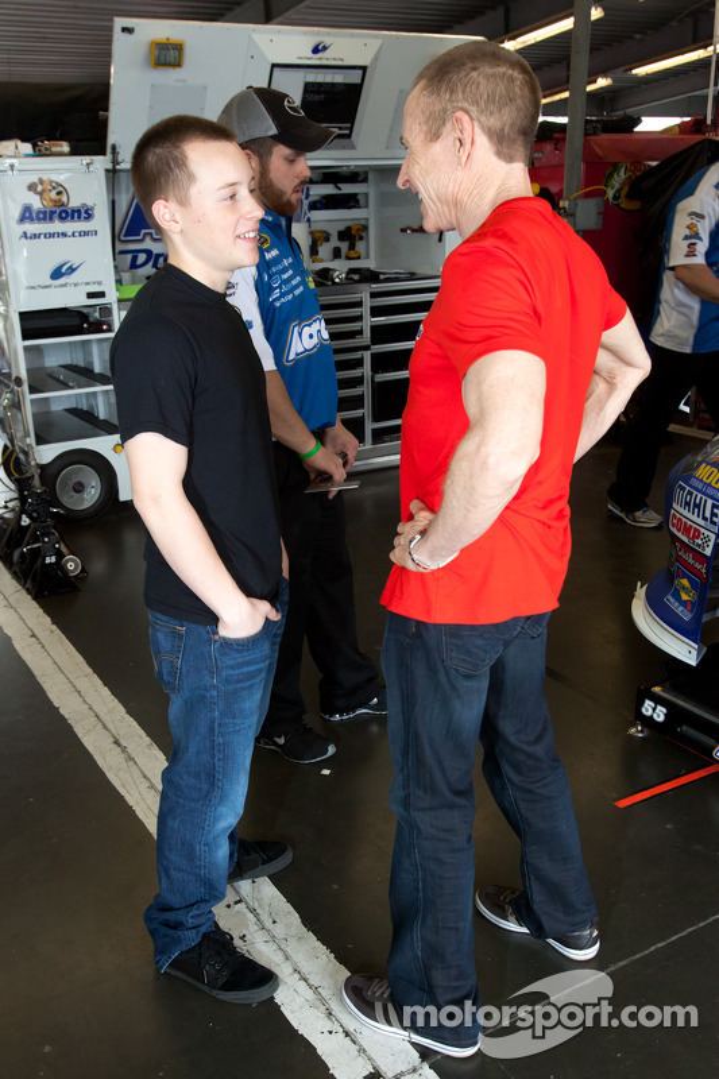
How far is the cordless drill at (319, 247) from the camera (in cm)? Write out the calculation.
Opposite edges: (319, 229), (319, 262)
Real size ≈ 23.0 cm
Size in the image = 262 - 229 = 33 px
Focal length ≈ 950 px
Depth = focal length × real size / size in the image = 950 × 23.0 / 33 = 662.1 cm
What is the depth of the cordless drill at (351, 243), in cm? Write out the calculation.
Opposite edges: (355, 223), (355, 260)
Real size ≈ 26.3 cm
Size in the image = 260 - 223 = 37 px
Depth = focal length × real size / size in the image = 950 × 26.3 / 37 = 675.3 cm
